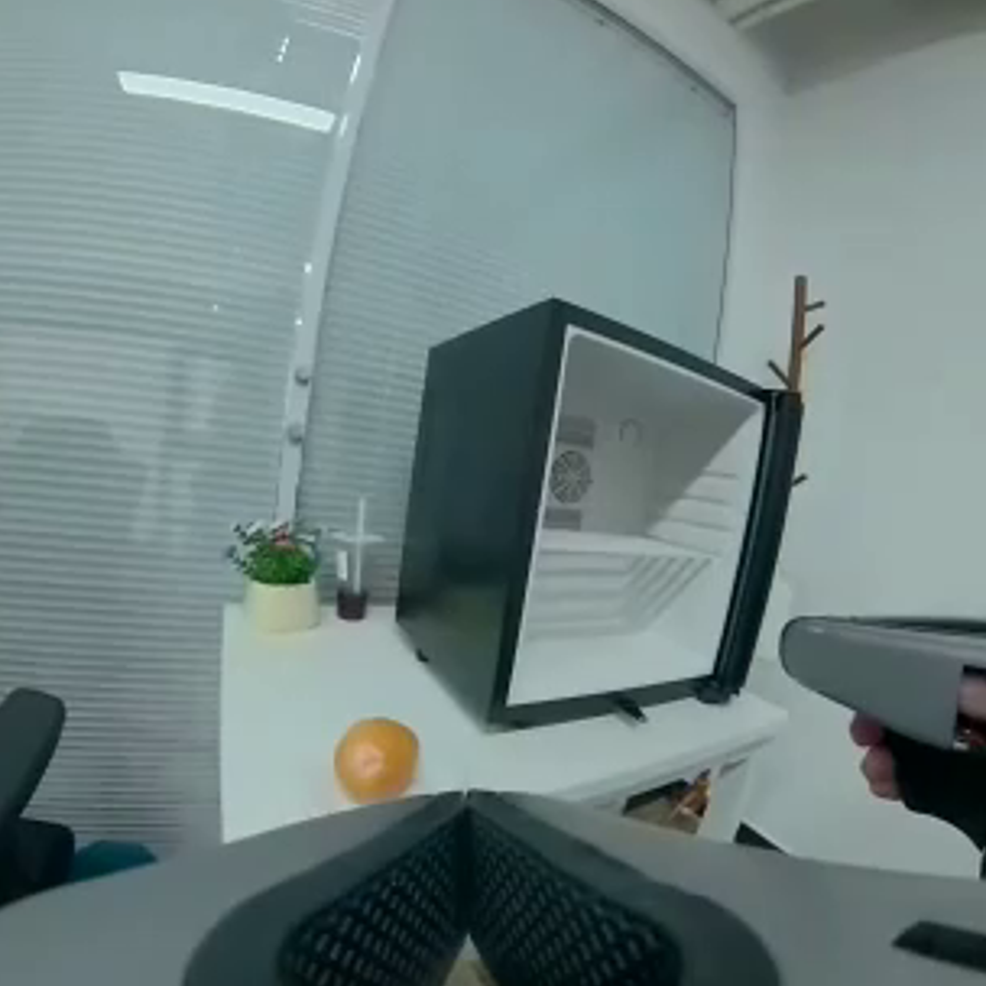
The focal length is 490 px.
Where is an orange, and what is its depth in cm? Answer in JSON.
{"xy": [377, 757], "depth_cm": 38.5}
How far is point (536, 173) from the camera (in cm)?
94.4
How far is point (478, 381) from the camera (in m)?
0.598
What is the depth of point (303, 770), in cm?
43.4
